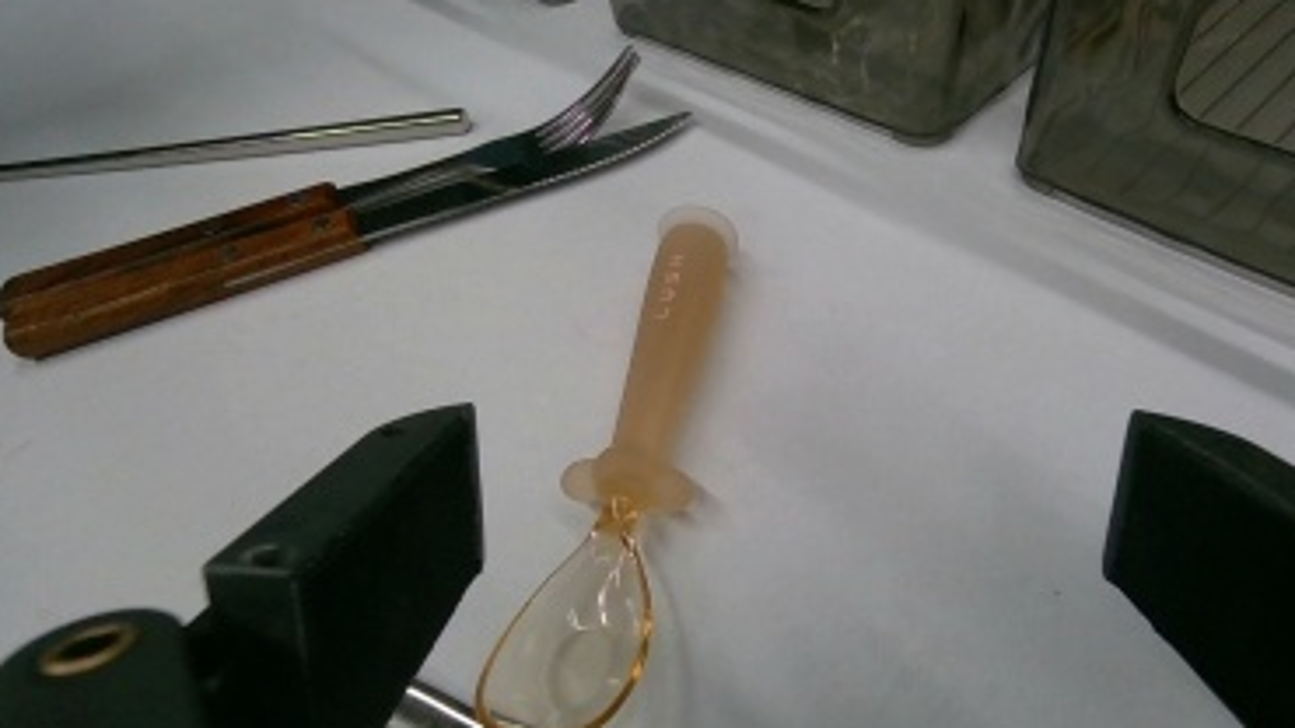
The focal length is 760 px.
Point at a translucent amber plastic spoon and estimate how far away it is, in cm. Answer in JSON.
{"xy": [565, 666], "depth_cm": 13.7}
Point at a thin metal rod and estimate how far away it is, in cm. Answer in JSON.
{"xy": [432, 124], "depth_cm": 26.5}
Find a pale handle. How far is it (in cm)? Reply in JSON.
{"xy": [631, 474], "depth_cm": 15.4}
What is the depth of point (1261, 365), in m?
0.162
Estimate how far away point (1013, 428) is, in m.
0.159
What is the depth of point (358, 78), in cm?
30.1
